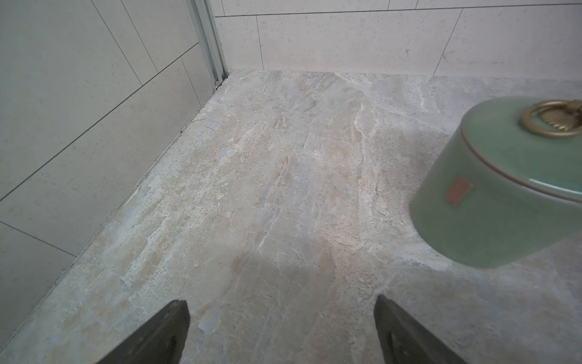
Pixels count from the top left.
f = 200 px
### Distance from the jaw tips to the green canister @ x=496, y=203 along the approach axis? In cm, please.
3.1 cm

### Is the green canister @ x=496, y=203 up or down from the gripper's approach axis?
up

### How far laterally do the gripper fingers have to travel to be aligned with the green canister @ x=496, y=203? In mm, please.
right by 114 mm

